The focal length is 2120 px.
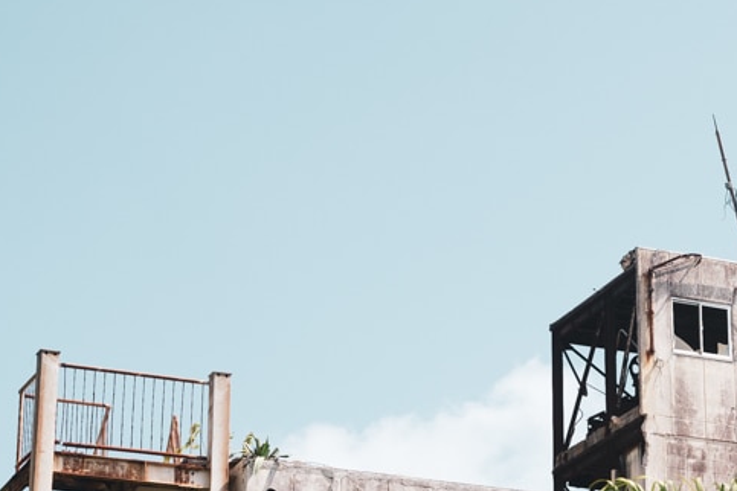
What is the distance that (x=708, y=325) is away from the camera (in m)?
28.5

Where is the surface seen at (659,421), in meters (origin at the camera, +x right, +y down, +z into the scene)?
(3.79, 2.30, 27.40)

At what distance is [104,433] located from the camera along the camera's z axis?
2195 cm

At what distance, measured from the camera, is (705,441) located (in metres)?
27.6

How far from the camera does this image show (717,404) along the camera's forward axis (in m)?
27.8

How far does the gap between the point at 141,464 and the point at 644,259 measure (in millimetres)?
9100

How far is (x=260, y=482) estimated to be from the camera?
21547 mm

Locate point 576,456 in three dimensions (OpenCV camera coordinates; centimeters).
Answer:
(285, 291, 2901)

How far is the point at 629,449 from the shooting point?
1086 inches

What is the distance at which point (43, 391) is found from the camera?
21.7m

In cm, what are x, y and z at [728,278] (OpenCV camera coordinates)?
(493, 45, 2877)

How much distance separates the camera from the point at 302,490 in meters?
21.7

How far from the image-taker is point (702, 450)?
1084 inches
